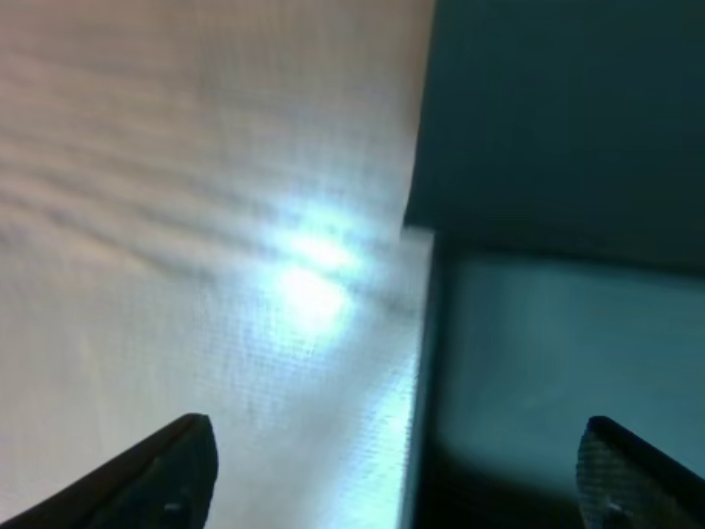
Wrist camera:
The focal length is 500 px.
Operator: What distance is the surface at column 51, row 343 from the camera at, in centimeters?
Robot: 22.2
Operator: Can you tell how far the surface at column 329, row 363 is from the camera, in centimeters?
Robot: 19.0
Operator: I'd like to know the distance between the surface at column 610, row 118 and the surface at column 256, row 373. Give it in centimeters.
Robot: 15.4
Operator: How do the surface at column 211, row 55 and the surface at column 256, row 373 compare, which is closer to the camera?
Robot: surface at column 211, row 55
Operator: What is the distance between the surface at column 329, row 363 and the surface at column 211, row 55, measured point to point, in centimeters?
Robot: 11.2
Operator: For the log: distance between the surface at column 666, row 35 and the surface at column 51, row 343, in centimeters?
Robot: 25.0
